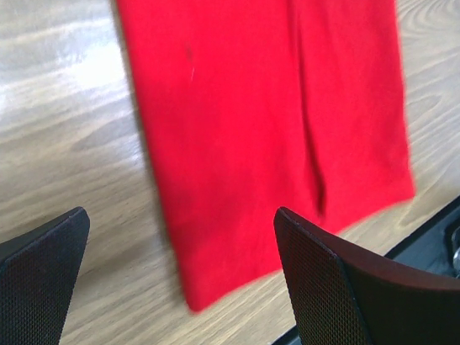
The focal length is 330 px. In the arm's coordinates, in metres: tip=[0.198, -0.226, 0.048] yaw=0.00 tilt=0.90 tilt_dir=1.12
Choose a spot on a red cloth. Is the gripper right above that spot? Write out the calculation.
Red cloth: at (267, 70)
Spot straight below the gripper: (149, 202)
Offset right in the picture ~ 0.078 m
Offset up in the picture ~ 0.079 m
Picture right, in the arm's axes = (cos(yaw), sin(yaw)) = (cos(0.00), sin(0.00)) = (1.000, 0.000)
Picture up, in the arm's axes = (-sin(yaw), cos(yaw)) = (0.000, 1.000)
Move = offset right * picture right + offset up * picture up = 0.078 * (1.000, 0.000) + 0.079 * (0.000, 1.000) = (0.078, 0.079) m
Goal = tip + move = (0.198, -0.226) + (0.078, 0.079) = (0.276, -0.147) m
Distance to move = sqrt(0.078**2 + 0.079**2) = 0.111 m
Lined up (within 0.02 m)? 0.111 >= 0.02, so no
